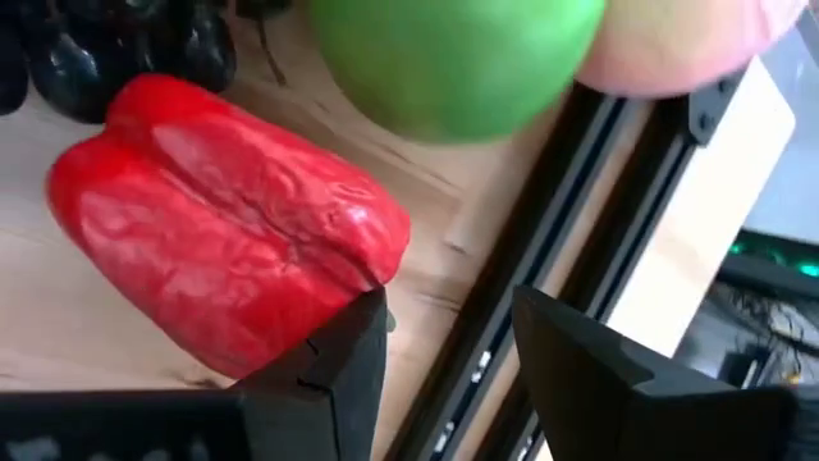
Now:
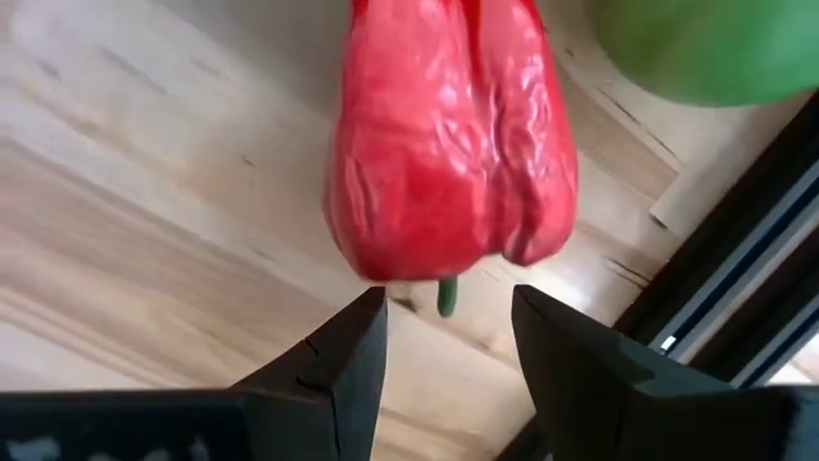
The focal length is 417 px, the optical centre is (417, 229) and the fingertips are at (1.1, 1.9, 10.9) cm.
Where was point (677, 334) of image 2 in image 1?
[493, 348]
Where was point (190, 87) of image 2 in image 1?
out of view
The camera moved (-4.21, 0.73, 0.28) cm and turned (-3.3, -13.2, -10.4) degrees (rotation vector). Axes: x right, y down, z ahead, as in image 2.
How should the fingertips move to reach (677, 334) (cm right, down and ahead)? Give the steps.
Same point in image 1: (493, 348)
Lens distortion: small
Corrected for the turn = (493, 348) rotated by (3.3, 13.2, 10.4) degrees = (573, 351)
Parallax in x = 573 − 677 = -104 px
Pixels from centre = 573 − 417 = 156 px
Depth = (focal length × move right − pixels from centre × move ahead) ÷ parallax = (417 × (-4.21) − 156 × 0.28) ÷ (-104) = (-1755.57 − 43.68) ÷ (-104) = -1799.25 ÷ (-104) = 17.3 cm
Right of the camera = (x − centre x) × depth ÷ focal length = (677 − 417) × 17.3 ÷ 417 = 10.8 cm
Down from the camera = (y − centre y) × depth ÷ focal length = (334 − 229) × 17.3 ÷ 417 = 4.4 cm
Offset = (right, down, depth) − fingertips = (10.8, 4.4, 17.3) − (1.1, 1.9, 10.9) = (9.7, 2.5, 6.4) cm
Between the fingers? no
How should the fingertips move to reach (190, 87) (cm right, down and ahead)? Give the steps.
Same point in image 1: out of view, so can't triangulate
Estimated depth ≈ 12.2 cm
Right of the camera = (x − centre x) × depth ÷ focal length = (190 − 417) × 12.2 ÷ 417 = -6.6 cm
Down from the camera = (y − centre y) × depth ÷ focal length = (87 − 229) × 12.2 ÷ 417 = -4.2 cm
Offset = (right, down, depth) − fingertips = (-6.6, -4.2, 12.2) − (1.1, 1.9, 10.9) = (-7.7, -6.1, 1.3) cm
Between the fingers? no
